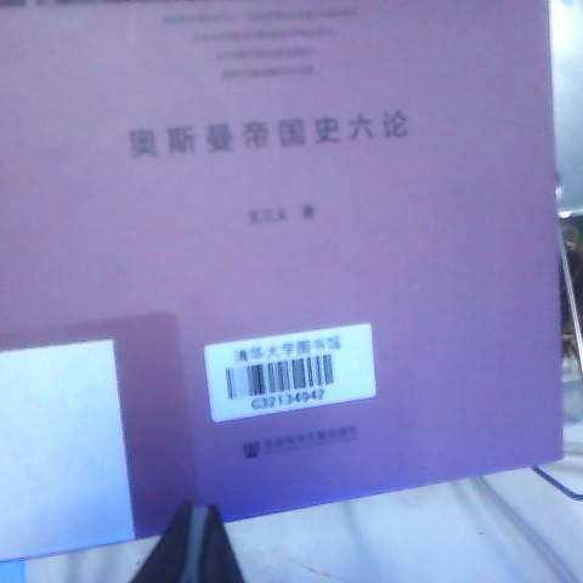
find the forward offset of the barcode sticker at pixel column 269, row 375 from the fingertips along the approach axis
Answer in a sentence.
In the pointing direction, the distance still to close between the jaws and the barcode sticker at pixel column 269, row 375 is 0.035 metres.
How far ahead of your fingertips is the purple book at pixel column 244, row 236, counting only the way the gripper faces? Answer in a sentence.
Along where the gripper points, the separation between its tips and the purple book at pixel column 244, row 236 is 0.049 metres.
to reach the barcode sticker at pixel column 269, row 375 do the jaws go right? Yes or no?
Yes
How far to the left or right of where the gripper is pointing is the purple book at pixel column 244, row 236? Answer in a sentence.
The sideways correction needed to align the end effector with the purple book at pixel column 244, row 236 is 0.007 metres to the right.
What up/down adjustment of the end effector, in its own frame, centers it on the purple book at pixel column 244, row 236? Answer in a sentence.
In the gripper's frame, the purple book at pixel column 244, row 236 sits relative to its pointing line, up or down, at 0.031 metres up.
